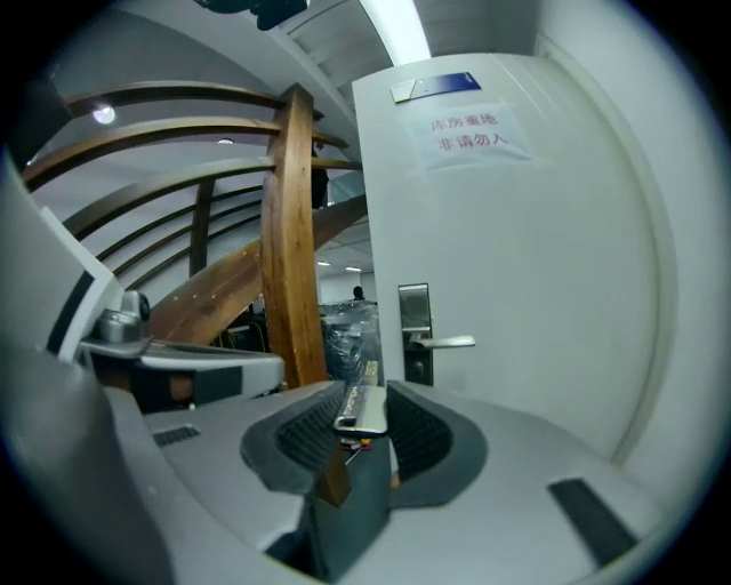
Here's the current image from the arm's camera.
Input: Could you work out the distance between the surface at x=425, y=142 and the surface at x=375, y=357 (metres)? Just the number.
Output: 1.255
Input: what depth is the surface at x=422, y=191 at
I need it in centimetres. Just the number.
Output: 36.0
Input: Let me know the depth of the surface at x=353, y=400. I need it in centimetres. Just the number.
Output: 10.0
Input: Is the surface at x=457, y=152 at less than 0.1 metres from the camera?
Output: nope
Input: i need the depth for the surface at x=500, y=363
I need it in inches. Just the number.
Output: 12.1
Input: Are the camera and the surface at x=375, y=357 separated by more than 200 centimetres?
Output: nope
